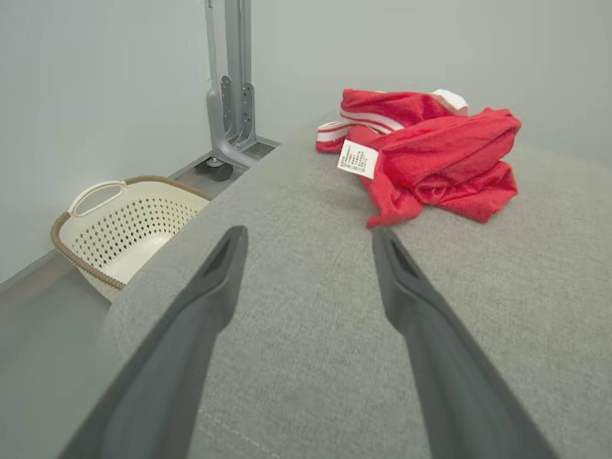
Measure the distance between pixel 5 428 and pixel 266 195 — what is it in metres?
0.536

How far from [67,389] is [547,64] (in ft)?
3.422

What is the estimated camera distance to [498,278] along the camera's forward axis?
0.233 metres

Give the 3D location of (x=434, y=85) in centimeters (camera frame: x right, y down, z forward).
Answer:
(29.5, -33.2, 70.1)

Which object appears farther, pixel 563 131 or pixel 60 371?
pixel 563 131

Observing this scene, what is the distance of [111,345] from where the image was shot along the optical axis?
0.704 feet

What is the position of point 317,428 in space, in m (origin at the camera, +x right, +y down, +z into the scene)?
(0.007, 0.109, 0.173)

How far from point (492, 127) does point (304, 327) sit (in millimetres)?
227

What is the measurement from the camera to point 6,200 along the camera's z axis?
1.512 feet

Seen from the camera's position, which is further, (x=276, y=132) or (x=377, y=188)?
(x=276, y=132)

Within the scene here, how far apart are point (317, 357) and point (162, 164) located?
0.692 meters

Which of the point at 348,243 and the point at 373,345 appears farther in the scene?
the point at 348,243

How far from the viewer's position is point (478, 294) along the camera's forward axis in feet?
0.730

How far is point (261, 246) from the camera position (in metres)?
0.253

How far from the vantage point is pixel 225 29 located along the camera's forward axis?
77.6 cm

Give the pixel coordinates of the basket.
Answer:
(127, 223)

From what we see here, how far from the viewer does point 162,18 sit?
59.5 cm

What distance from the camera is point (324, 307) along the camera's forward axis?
0.703 feet
